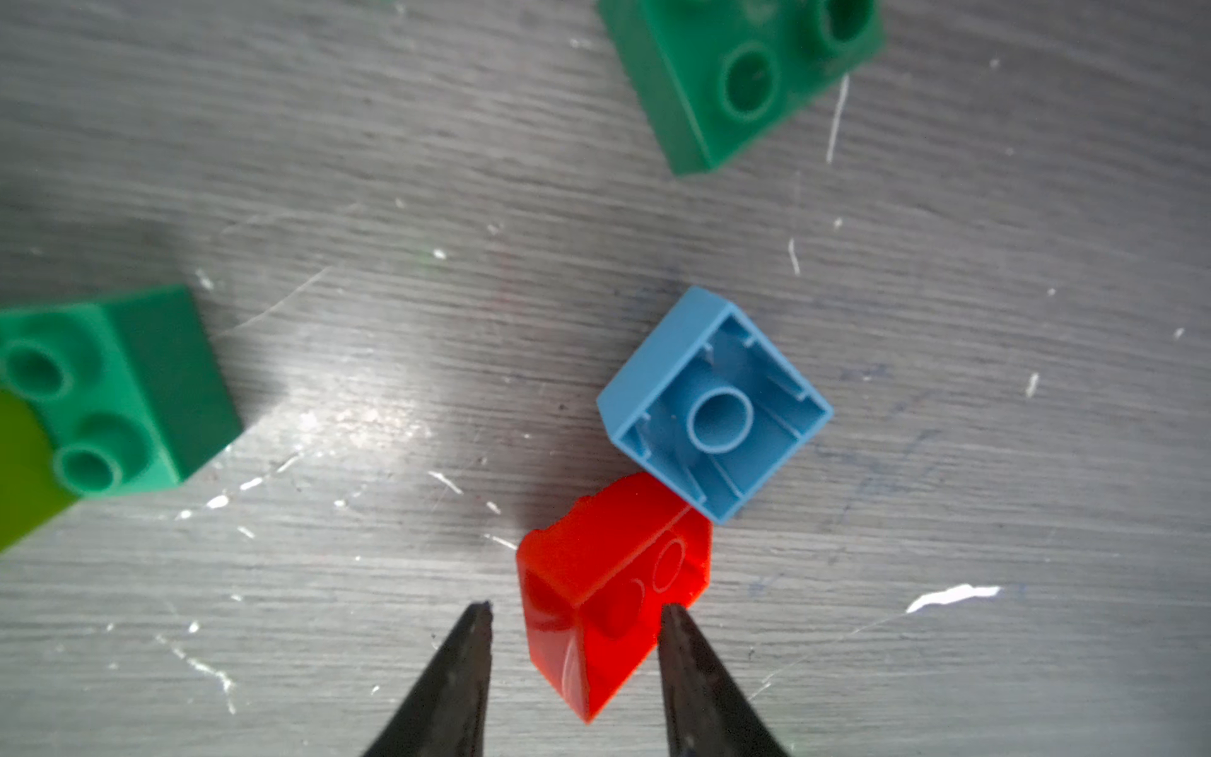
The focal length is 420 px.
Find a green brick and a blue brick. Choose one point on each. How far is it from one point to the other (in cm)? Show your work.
Green brick: pixel (111, 366), depth ≈ 6.9 cm
Blue brick: pixel (708, 405), depth ≈ 8.6 cm
Gap in the image plane ≈ 10.3 cm
Depth gap = 8.6 - 6.9 = 1.7 cm
Straight-line distance = √(gap in the image plane² + depth gap²) = √(10.3² + 1.7²) = 10.4 cm
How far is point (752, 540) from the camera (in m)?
0.122
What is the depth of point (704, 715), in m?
0.063
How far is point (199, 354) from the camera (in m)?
0.083
